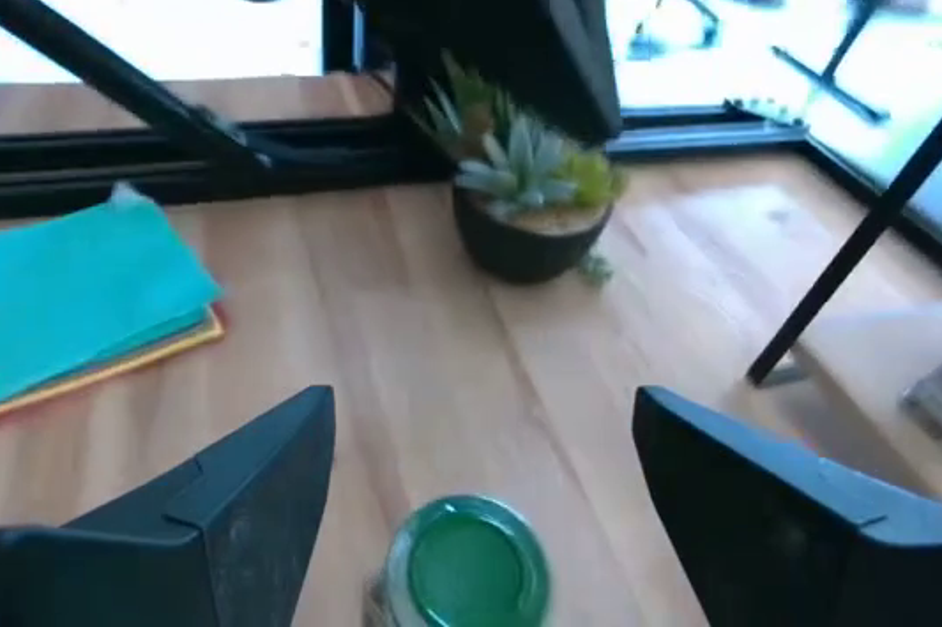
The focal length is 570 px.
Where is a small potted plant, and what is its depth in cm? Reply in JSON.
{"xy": [525, 193], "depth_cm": 33.0}
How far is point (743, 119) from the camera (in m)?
0.560
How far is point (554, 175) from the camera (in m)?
0.333
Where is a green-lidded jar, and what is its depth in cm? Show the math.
Location: (472, 560)
Opposite edges: (386, 560), (545, 560)
Apparent size = 545 - 386 = 159 px
Actual size ≈ 4.3 cm
Distance = focal length * actual size / apparent size = 570 * 4.3 / 159 = 15.4 cm
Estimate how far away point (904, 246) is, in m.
0.462
